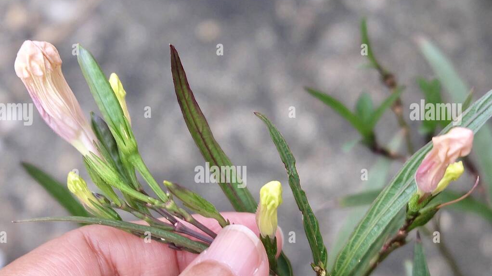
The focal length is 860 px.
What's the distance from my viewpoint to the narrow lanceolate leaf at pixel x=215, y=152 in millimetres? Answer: ~217mm
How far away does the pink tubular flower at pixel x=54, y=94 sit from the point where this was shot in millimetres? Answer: ~216mm
